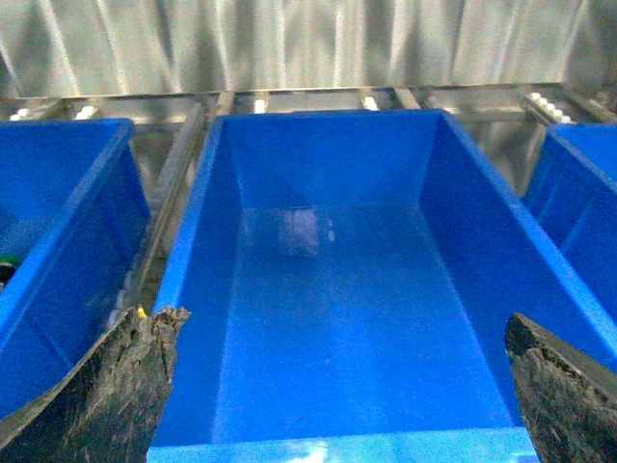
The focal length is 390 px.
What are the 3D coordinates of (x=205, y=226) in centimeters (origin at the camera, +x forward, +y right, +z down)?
(46.5, -12.5, -1.2)

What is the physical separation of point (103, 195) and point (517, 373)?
528 millimetres

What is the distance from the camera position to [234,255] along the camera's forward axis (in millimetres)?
602

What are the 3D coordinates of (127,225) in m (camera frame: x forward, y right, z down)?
(0.569, -0.270, -0.017)

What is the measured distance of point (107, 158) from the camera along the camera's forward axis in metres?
0.52

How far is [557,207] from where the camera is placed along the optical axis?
0.52 meters

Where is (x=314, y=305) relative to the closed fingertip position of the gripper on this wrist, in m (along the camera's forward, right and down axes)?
(0.438, 0.000, 0.074)

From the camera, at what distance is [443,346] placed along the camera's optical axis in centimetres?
47.8

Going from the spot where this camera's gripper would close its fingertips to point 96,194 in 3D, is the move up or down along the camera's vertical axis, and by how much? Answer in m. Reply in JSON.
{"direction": "up", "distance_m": 0.075}

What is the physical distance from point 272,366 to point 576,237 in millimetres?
414

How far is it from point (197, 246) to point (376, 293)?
26.7 cm

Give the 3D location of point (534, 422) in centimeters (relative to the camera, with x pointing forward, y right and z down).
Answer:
(8.8, 5.2, 4.3)

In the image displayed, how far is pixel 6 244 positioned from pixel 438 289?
717mm

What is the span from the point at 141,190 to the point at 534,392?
25.14 inches

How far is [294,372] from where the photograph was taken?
458mm

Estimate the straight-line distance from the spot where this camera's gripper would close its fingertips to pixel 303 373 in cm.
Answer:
38.4

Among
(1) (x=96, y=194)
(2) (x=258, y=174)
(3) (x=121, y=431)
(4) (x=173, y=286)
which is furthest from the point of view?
(2) (x=258, y=174)

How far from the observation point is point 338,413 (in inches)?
16.47

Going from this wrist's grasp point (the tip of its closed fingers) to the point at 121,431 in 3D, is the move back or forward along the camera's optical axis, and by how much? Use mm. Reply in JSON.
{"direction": "back", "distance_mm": 23}

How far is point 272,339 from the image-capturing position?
1.617ft

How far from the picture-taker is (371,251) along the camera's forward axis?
621 mm

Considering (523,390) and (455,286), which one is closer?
(523,390)

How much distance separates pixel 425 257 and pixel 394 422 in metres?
0.28

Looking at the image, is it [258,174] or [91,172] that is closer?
[91,172]

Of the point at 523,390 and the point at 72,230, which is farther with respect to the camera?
the point at 72,230

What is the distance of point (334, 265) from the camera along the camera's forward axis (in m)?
0.60

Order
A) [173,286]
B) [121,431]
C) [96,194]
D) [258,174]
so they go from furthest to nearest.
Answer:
1. [258,174]
2. [96,194]
3. [173,286]
4. [121,431]
